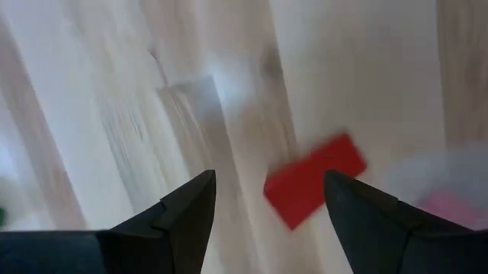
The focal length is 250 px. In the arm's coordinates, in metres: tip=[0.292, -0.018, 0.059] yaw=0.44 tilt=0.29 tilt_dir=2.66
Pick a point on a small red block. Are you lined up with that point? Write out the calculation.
Small red block: at (314, 180)
Spot straight below the gripper: (276, 158)
Gap right in the picture ≈ 0.024 m
Gap up in the picture ≈ -0.012 m
Picture right, in the arm's axes = (cos(yaw), sin(yaw)) = (cos(0.44), sin(0.44)) = (0.905, 0.426)
Picture up, in the arm's axes = (-sin(yaw), cos(yaw)) = (-0.426, 0.905)
Move = gap right × picture right + gap up × picture up = 0.024 × (0.905, 0.426) + (-0.012) × (-0.426, 0.905) = (0.027, -0.001) m
Target = tip + move = (0.292, -0.018) + (0.027, -0.001) = (0.319, -0.019) m
Distance to move = √(0.027² + (-0.001)²) = 0.027 m
Lined up (within 0.02 m)? 0.027 ≥ 0.02, so no
